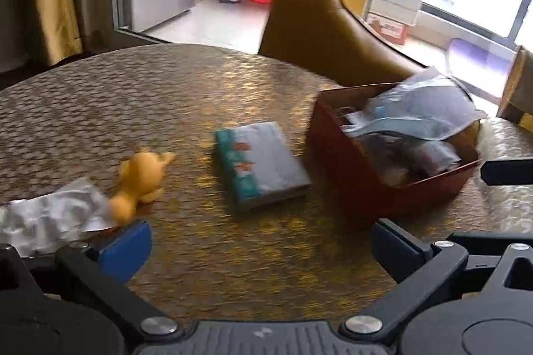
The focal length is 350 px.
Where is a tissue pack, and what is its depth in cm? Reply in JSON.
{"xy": [261, 165], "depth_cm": 40.4}
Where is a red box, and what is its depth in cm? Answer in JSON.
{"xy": [363, 176], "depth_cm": 37.8}
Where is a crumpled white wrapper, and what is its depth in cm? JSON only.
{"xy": [42, 215], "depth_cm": 31.7}
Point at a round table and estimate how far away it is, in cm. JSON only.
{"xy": [126, 94], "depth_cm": 51.8}
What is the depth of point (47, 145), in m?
0.413
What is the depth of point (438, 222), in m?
0.395
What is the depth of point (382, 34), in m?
2.195
